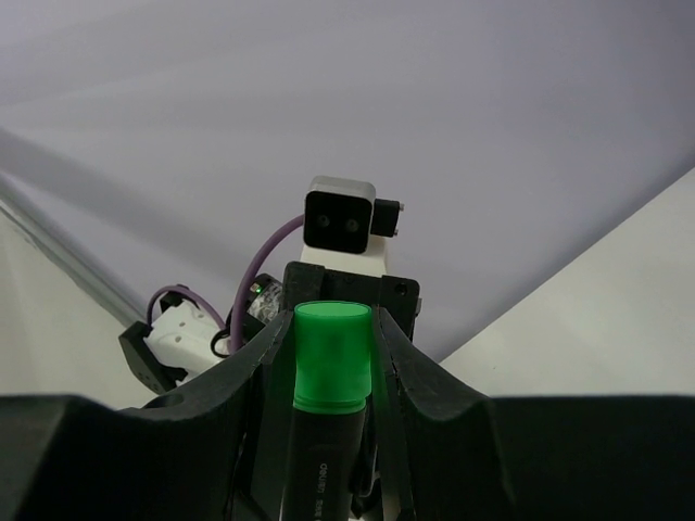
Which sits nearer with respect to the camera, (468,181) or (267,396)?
(267,396)

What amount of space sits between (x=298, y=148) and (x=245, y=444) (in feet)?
2.00

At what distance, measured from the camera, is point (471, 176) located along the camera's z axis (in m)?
0.66

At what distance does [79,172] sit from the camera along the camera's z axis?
0.67 meters

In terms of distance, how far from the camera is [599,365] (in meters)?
0.46

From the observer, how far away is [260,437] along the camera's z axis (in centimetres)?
7.8

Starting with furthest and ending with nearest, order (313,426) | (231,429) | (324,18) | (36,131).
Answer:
(36,131)
(324,18)
(313,426)
(231,429)

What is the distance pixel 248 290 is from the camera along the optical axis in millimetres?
328

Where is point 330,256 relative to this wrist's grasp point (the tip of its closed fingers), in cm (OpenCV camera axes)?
(-0.7, -2.4, 12.3)

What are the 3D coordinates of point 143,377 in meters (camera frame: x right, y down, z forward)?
(-0.240, 0.133, 0.497)

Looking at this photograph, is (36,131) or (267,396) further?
(36,131)

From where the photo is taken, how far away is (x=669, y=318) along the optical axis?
1.435 feet

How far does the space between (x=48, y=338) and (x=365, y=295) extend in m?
0.79

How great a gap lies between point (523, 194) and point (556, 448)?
68.9cm

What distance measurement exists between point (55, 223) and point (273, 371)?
0.78 m

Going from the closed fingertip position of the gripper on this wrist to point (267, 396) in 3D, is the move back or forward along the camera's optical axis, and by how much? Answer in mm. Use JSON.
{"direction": "back", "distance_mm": 63}

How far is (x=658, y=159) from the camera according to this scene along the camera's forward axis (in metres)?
0.63

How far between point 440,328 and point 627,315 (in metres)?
0.32

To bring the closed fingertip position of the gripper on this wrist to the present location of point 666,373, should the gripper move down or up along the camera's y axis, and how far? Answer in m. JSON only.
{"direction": "down", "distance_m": 0.084}

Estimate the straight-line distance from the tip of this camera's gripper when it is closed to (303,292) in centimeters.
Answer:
8.8

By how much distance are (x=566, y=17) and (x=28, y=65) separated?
760 millimetres

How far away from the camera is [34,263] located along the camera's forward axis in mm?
735

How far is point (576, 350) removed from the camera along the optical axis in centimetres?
50.3

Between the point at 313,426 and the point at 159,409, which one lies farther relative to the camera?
the point at 313,426

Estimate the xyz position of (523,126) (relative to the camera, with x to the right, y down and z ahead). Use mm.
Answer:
(256, -201, 625)

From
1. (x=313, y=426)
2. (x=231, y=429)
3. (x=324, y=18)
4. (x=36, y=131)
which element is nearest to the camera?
(x=231, y=429)

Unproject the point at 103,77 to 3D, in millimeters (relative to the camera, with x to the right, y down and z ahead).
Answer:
(-357, -270, 616)
